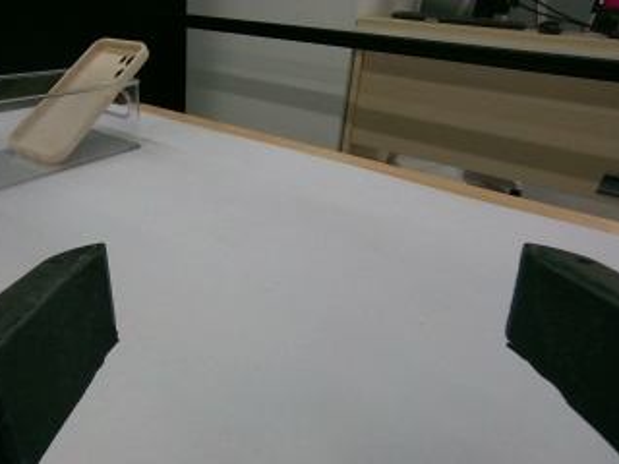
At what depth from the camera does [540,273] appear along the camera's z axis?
9.3cm

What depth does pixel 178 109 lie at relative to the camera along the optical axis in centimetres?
158.1

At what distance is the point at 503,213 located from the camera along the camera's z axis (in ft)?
1.328

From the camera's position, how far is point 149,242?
293 mm

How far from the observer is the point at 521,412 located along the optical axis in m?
0.201

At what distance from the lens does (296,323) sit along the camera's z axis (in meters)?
0.237

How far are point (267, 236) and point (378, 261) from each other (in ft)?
0.273

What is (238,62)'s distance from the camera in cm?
165.5

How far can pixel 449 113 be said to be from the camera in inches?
56.01

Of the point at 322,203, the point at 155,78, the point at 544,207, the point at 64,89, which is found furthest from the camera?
the point at 155,78

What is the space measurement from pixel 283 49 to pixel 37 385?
5.398 ft

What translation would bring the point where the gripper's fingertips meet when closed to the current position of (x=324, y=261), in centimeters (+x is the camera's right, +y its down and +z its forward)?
(1.1, 1.5, 18.4)

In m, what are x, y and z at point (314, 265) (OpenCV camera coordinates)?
(0.003, 0.023, 0.290)

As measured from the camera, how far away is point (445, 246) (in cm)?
33.5

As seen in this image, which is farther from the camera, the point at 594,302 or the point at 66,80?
the point at 66,80

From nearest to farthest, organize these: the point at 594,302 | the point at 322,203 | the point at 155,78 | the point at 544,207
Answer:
the point at 594,302
the point at 322,203
the point at 544,207
the point at 155,78

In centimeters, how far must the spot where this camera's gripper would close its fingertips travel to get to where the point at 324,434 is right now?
10.2

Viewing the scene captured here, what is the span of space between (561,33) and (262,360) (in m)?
1.458

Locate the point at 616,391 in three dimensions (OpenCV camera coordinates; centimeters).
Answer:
(5.3, 2.8, 7.8)

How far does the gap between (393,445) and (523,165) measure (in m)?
1.403

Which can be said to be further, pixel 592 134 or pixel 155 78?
pixel 155 78

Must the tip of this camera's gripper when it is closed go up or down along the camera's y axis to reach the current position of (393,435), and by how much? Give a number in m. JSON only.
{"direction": "down", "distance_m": 0.080}

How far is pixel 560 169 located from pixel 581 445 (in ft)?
4.448

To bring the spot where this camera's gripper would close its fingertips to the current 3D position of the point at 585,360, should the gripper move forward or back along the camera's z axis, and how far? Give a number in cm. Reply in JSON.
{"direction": "back", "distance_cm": 2.9}

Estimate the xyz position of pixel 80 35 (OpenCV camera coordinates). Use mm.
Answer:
(-644, -553, 1121)

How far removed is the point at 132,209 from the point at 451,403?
0.874 feet

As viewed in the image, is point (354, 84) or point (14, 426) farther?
point (354, 84)
